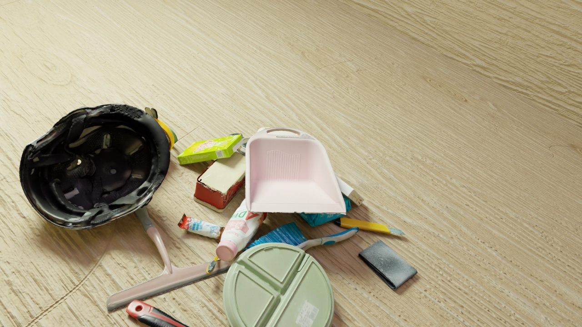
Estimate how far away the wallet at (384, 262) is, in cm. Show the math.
Endpoints: (370, 245), (406, 281)
Physical size ≈ 12.3 cm
Size in pixels = sqrt((406 - 370)^2 + (281 - 245)^2) = 51 px
Focal length ≈ 420 px
Depth = focal length * physical size / size in pixels = 420 * 12.3 / 51 = 101.3 cm
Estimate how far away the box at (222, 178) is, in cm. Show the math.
Endpoints: (241, 154), (201, 204)
Physical size ≈ 15.9 cm
Size in pixels = sqrt((241 - 201)^2 + (204 - 154)^2) = 64 px
Depth = focal length * physical size / size in pixels = 420 * 15.9 / 64 = 104.3 cm
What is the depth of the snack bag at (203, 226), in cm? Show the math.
Endpoints: (180, 220), (221, 234)
Physical size ≈ 9.6 cm
Size in pixels = sqrt((221 - 180)^2 + (234 - 220)^2) = 43 px
Depth = focal length * physical size / size in pixels = 420 * 9.6 / 43 = 93.8 cm
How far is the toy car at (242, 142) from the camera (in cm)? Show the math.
Endpoints: (239, 133), (240, 153)
Physical size ≈ 5.9 cm
Size in pixels = sqrt((240 - 239)^2 + (153 - 133)^2) = 20 px
Depth = focal length * physical size / size in pixels = 420 * 5.9 / 20 = 123.9 cm
